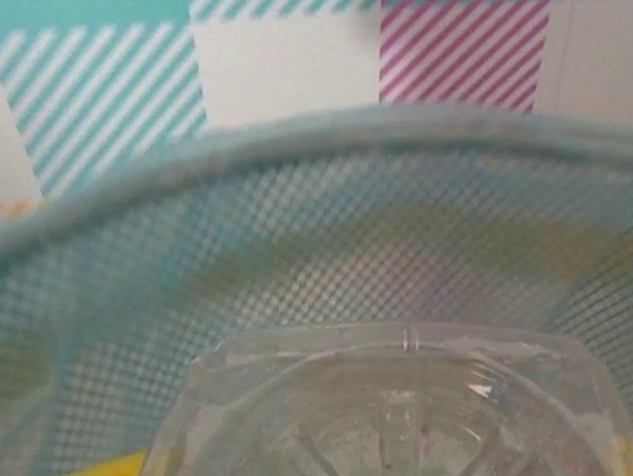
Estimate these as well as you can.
The point at (256, 293) and the point at (45, 24): which of them is farther from the lens? That's the point at (45, 24).
The point at (530, 256) and the point at (189, 87): which of them is farther from the lens? That's the point at (189, 87).
The point at (520, 234) and the point at (4, 114): which of them is farther from the lens? That's the point at (4, 114).
I want to know how far the point at (553, 72) is from the camera. (Unit: centimetres) Maybe 34.1 centimetres.
what's the real distance the point at (520, 234) to the point at (553, 72)
(Unit: centimetres) About 19.3 centimetres apart.
